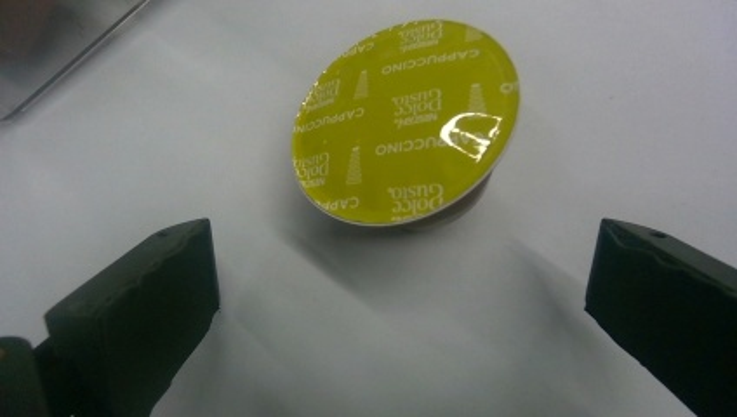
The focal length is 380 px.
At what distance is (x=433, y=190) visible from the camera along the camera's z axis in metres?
0.074

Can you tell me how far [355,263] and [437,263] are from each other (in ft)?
0.076

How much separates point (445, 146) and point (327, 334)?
59mm

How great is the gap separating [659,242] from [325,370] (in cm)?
7.9

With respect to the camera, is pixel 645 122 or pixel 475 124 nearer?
pixel 475 124

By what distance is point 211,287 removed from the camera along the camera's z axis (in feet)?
0.270

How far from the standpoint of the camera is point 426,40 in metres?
0.087

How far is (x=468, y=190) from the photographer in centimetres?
7.1

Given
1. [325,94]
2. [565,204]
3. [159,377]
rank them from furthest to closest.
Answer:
[565,204] → [325,94] → [159,377]

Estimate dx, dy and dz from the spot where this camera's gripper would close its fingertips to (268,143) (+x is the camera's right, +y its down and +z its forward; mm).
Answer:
(-40, -27, 7)

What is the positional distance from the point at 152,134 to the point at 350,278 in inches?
3.07

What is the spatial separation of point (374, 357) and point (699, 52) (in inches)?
6.13

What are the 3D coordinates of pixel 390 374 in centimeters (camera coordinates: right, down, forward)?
(0.6, 4.3, 9.8)

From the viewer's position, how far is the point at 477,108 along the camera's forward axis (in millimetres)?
76

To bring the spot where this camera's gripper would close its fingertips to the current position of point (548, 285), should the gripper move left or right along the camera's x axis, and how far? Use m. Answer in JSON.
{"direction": "right", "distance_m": 0.042}

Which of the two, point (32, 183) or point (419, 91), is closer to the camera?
point (419, 91)

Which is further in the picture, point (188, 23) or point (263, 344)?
point (188, 23)

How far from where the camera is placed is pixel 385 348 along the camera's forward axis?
10.0 centimetres

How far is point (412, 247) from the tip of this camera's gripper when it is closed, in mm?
7

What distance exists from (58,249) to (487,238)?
0.123m

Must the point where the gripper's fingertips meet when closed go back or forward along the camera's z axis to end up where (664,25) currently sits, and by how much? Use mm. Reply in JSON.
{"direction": "forward", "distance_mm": 27}

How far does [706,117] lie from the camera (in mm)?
126

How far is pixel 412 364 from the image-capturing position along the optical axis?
9.9cm

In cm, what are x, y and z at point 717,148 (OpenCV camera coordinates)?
(11.4, -1.9, 12.3)

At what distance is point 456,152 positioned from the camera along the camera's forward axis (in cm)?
7.4

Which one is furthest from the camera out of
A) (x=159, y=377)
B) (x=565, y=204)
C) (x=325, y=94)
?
(x=565, y=204)

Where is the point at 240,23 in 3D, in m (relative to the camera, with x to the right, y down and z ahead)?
(-0.046, -0.066, 0.135)
